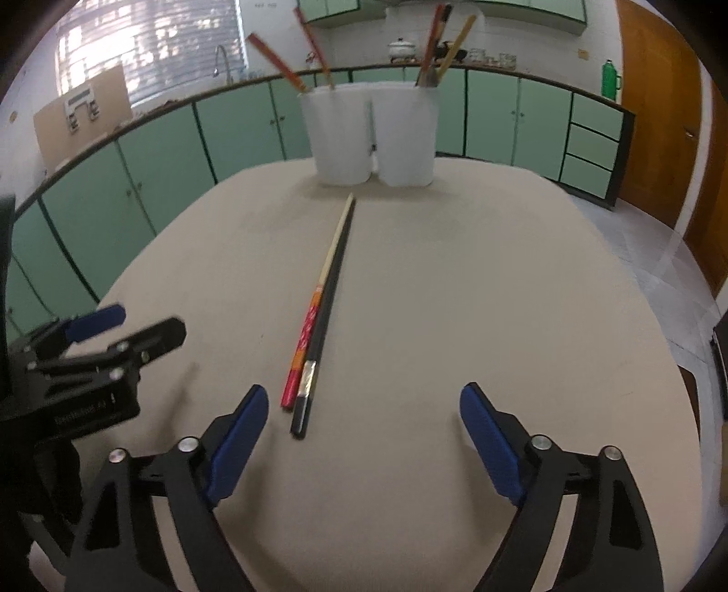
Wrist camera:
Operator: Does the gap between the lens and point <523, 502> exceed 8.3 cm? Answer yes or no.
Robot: no
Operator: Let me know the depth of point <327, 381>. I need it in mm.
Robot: 142 mm
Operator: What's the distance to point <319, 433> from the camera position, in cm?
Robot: 12.3 cm
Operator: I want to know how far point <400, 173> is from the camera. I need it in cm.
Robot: 29.0 cm
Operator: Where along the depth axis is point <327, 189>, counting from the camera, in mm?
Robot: 311 mm
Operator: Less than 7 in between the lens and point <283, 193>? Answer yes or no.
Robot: no
